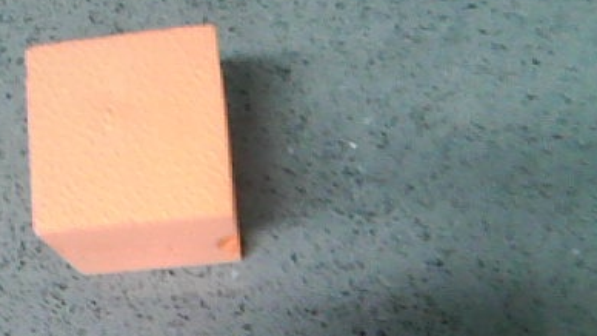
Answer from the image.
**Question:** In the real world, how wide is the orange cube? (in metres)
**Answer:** 0.060 m

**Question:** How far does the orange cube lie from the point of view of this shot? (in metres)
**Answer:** 0.225 m

